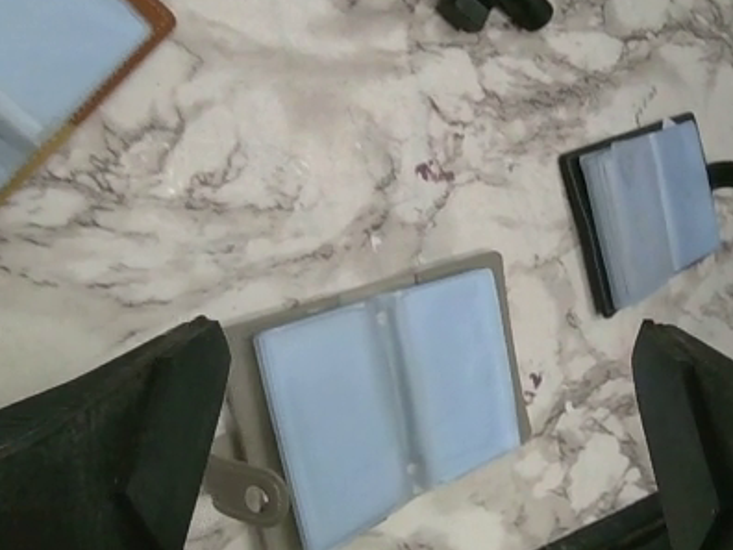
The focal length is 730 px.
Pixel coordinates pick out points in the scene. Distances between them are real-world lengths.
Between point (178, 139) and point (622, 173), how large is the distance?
26.6cm

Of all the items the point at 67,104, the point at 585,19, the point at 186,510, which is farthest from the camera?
the point at 585,19

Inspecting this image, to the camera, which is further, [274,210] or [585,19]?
[585,19]

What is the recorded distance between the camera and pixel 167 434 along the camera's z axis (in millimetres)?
127

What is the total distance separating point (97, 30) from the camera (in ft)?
0.858

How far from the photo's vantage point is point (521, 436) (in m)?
0.383

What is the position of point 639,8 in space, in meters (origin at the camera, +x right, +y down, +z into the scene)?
(0.187, -0.184, 0.472)

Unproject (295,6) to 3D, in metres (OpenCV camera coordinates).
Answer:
(-0.031, -0.118, 0.320)

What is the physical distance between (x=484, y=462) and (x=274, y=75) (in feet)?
0.688

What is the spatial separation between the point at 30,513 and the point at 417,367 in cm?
26.0

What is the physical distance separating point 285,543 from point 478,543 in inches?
4.68

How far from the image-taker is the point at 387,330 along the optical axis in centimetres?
33.4

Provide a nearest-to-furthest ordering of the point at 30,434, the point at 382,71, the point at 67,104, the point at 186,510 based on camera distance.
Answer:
the point at 30,434
the point at 186,510
the point at 67,104
the point at 382,71

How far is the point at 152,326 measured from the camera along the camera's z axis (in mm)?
283

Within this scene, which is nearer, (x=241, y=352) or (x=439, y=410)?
(x=241, y=352)

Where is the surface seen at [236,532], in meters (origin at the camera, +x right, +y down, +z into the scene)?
(-0.051, 0.102, 0.300)

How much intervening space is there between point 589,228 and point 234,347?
0.755 ft

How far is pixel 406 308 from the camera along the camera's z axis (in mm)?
340

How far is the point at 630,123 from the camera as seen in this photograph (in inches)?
18.22

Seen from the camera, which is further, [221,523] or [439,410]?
[439,410]

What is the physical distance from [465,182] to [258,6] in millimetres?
134

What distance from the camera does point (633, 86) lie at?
1.525ft

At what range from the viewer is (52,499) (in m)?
0.094
